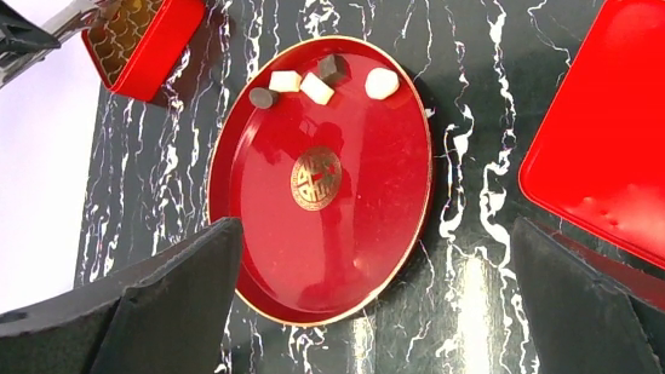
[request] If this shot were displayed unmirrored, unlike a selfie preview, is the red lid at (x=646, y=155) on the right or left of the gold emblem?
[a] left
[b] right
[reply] [b] right
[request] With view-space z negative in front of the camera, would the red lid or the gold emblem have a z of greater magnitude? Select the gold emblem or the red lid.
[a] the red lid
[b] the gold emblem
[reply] [b] the gold emblem
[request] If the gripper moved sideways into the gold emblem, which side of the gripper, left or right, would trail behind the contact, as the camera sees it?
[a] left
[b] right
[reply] [b] right
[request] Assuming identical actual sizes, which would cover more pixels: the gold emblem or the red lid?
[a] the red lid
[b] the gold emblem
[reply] [a] the red lid
